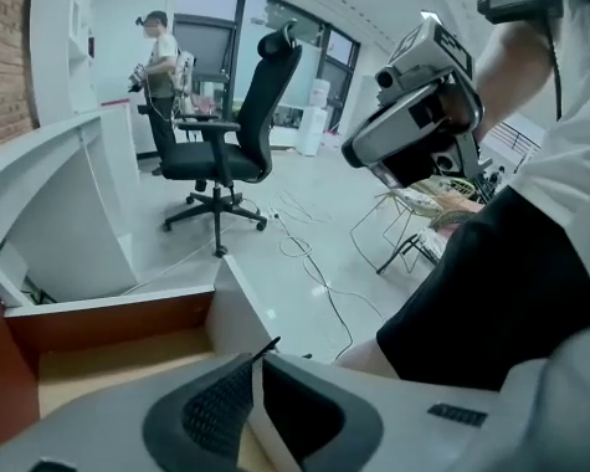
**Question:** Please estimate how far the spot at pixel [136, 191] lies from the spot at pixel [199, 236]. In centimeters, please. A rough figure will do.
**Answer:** I get 76 centimeters.

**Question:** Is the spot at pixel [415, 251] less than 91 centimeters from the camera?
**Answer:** No

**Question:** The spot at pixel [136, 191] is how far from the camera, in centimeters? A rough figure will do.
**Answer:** Its depth is about 117 centimeters.

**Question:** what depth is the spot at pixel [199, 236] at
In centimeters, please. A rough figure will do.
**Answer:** Maybe 108 centimeters.

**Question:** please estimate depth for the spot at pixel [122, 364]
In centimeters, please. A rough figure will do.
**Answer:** Maybe 15 centimeters.

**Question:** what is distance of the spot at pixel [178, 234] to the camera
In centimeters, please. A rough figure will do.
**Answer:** Maybe 104 centimeters.

